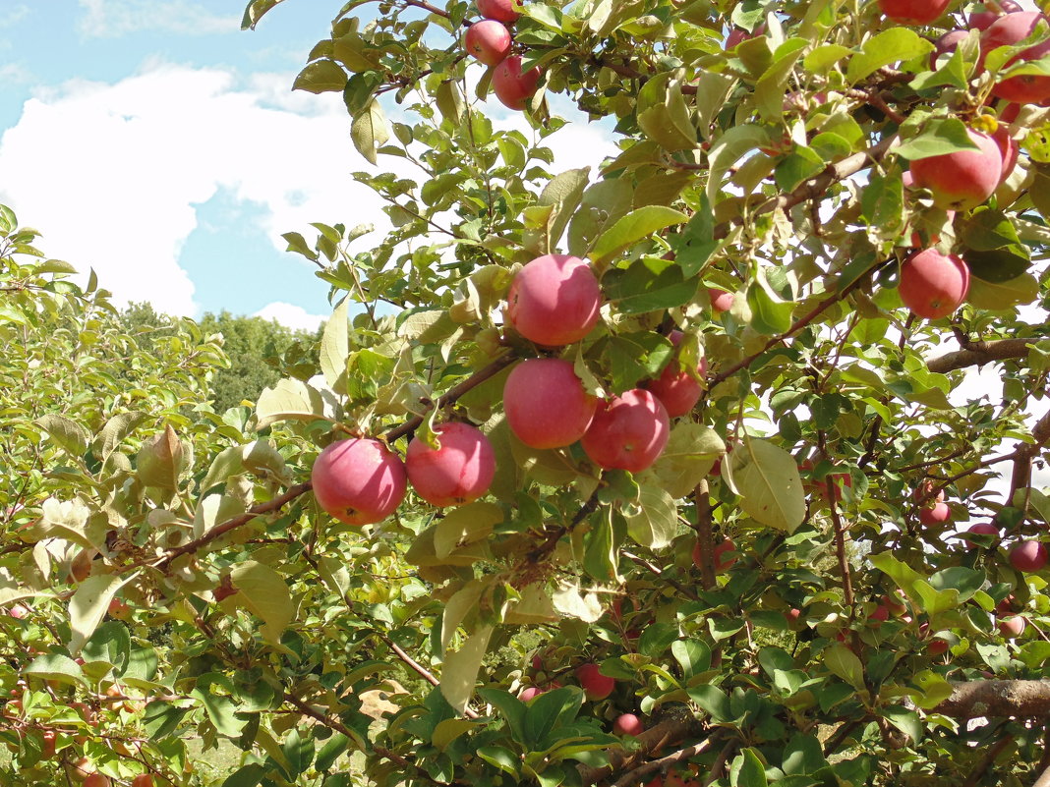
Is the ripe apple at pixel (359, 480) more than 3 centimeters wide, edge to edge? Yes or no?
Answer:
Yes
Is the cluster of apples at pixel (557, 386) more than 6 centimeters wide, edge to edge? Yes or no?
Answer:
Yes
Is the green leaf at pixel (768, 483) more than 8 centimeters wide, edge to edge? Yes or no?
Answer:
No
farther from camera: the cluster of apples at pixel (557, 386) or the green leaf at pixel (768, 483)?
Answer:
green leaf
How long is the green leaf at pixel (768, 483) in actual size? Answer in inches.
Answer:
3.4
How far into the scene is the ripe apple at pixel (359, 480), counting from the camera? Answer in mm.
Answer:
875
